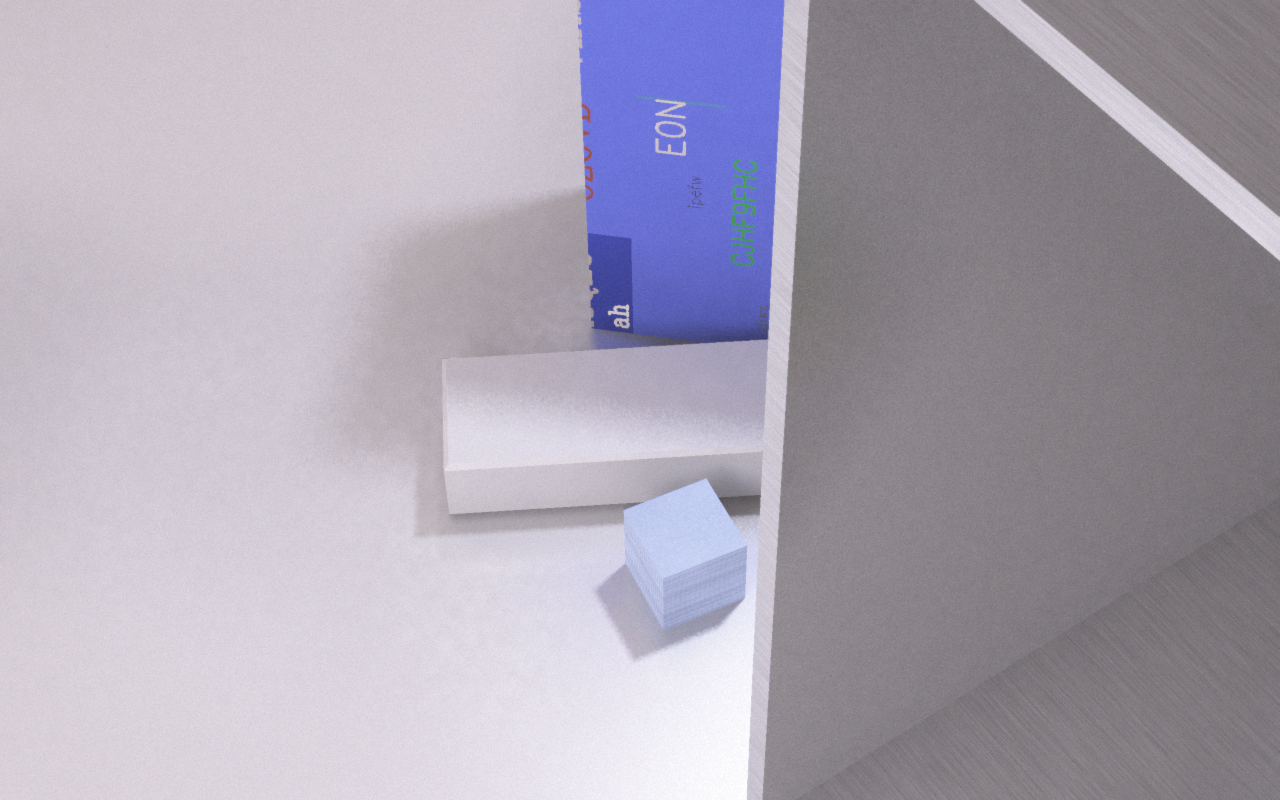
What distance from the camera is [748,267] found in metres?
0.656

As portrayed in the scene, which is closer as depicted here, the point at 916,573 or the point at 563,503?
the point at 916,573

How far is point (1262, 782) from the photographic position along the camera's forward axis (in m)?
0.582

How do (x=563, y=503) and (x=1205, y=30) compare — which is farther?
(x=563, y=503)

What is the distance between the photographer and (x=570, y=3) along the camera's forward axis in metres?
0.784

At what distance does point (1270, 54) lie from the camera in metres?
0.310

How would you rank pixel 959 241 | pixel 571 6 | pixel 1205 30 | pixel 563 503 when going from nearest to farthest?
pixel 1205 30 < pixel 959 241 < pixel 563 503 < pixel 571 6

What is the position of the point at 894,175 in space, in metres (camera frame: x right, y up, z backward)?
(0.046, 0.041, -0.416)

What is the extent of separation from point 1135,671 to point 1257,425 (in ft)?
0.237

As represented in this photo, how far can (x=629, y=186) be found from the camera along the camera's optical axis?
25.15 inches

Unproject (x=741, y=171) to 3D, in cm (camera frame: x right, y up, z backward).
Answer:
(2.8, 6.3, -62.6)

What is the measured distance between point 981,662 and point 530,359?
15.6 centimetres

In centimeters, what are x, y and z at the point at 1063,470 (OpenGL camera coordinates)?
(10.1, -1.7, -54.3)

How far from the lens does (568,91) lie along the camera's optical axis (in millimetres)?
756

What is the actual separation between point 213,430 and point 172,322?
0.150ft

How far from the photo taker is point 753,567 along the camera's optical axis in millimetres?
634

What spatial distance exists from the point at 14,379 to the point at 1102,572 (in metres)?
0.323

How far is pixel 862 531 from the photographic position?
503mm

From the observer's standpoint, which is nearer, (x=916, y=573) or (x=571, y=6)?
(x=916, y=573)

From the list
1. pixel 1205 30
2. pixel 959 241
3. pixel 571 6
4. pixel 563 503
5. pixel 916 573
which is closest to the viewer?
pixel 1205 30

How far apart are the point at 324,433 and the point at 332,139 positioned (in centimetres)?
12.2

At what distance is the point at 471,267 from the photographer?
0.707 m

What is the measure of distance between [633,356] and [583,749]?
0.119 m
